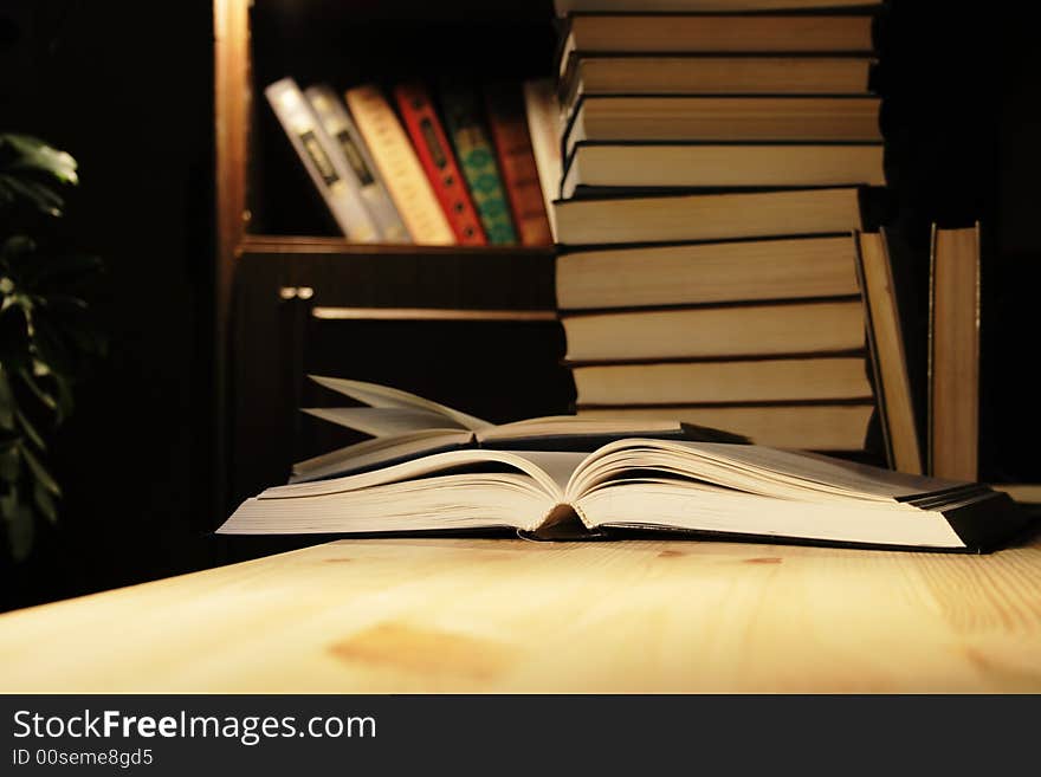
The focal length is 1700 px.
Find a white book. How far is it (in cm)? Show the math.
Position in the image: (322, 161)
Edge pixels: (276, 82), (369, 241)
Apparent span = sqrt((369 - 276)^2 + (241 - 82)^2) = 184 px
True span ≈ 19.5 cm
Distance from the camera = focal length * true span / apparent span = 1700 * 19.5 / 184 = 180.2 cm
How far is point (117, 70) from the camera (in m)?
1.867
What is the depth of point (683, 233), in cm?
139.5
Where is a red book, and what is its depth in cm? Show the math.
Position in the image: (518, 163)
Edge pixels: (499, 84), (537, 245)
Apparent span = sqrt((537 - 499)^2 + (245 - 84)^2) = 165 px
True span ≈ 17.6 cm
Distance from the camera = focal length * true span / apparent span = 1700 * 17.6 / 165 = 181.3 cm
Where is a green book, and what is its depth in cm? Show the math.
Position in the image: (478, 161)
Edge pixels: (453, 85), (505, 244)
Apparent span = sqrt((505 - 453)^2 + (244 - 85)^2) = 167 px
True span ≈ 17.8 cm
Distance from the camera = focal length * true span / apparent span = 1700 * 17.8 / 167 = 181.2 cm
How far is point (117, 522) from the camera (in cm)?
185.7
